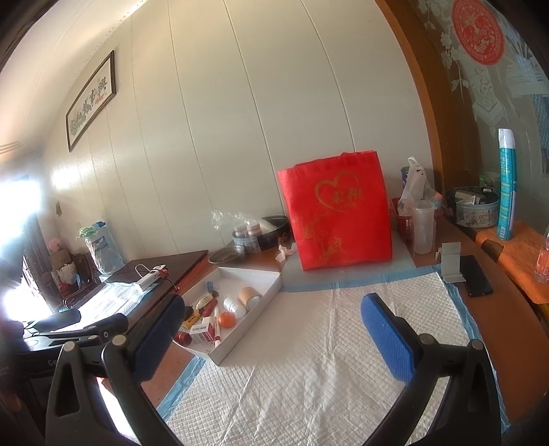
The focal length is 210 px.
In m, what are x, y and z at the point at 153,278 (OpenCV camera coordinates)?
(-0.622, 0.245, 0.962)

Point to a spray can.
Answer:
(506, 188)

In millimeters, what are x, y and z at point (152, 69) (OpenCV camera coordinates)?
(-774, -1043, 885)

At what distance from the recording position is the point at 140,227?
1369mm

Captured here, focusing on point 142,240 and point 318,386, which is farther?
point 142,240

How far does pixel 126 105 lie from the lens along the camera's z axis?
102.0 cm

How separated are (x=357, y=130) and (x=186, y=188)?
0.954 metres

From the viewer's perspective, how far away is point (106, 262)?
1.400 meters

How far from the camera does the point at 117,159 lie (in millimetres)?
1203

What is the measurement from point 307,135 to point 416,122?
53.0 cm

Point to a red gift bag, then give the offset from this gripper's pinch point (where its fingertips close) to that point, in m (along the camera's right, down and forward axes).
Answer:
(336, 212), offset (0.156, -0.085, 0.377)

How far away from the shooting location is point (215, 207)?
1.135m

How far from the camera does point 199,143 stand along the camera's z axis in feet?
3.322

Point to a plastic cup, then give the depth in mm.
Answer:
(423, 230), 469 mm

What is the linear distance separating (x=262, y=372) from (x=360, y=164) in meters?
0.481

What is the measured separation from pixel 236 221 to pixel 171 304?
94.0 cm

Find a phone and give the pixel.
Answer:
[475, 275]

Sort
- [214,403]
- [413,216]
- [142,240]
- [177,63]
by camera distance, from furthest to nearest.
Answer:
[142,240], [177,63], [413,216], [214,403]

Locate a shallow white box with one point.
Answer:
(264,291)

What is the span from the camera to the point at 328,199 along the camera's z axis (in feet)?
1.644

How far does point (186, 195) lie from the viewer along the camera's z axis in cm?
115.8

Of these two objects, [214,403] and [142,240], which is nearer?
[214,403]
